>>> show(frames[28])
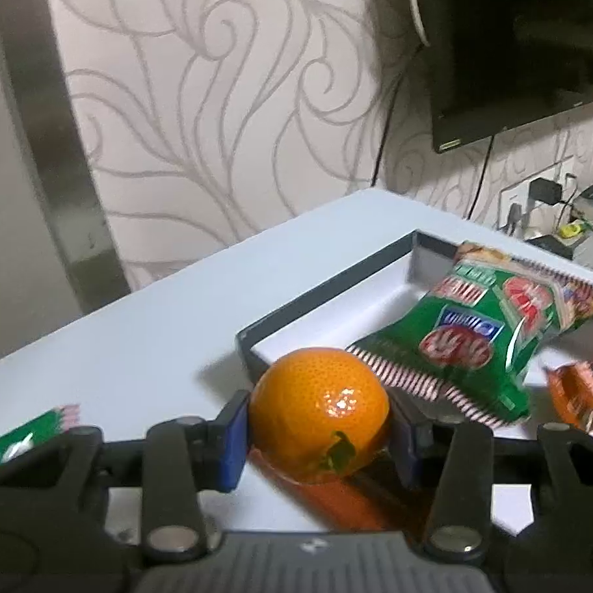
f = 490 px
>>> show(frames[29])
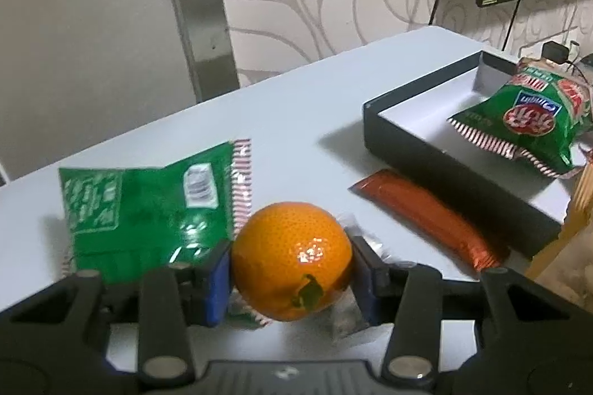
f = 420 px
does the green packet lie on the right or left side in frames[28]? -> right
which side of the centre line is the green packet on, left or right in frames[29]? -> left
